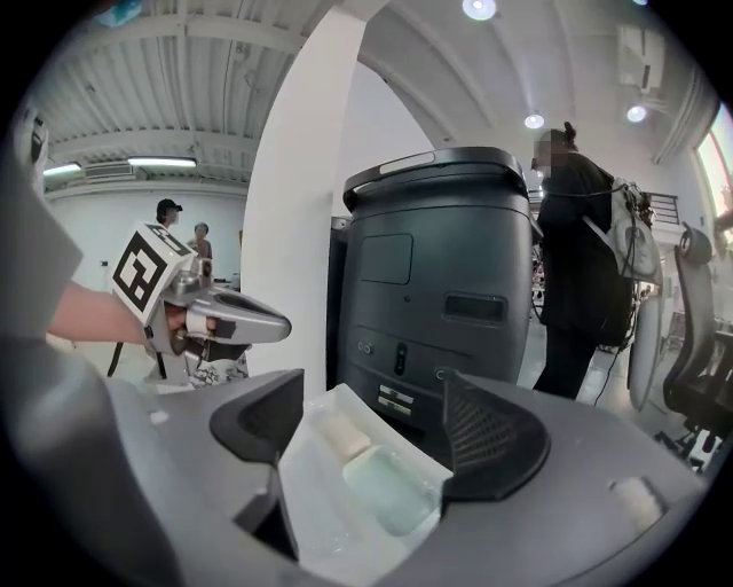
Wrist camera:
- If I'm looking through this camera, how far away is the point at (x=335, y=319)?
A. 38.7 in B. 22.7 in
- B
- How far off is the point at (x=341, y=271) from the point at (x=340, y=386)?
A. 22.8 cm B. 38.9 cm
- B
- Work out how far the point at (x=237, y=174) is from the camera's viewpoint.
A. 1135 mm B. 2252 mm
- B
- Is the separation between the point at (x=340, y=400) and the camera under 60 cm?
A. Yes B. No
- A
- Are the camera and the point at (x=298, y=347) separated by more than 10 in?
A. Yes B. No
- A
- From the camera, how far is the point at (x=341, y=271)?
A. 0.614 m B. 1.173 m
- A
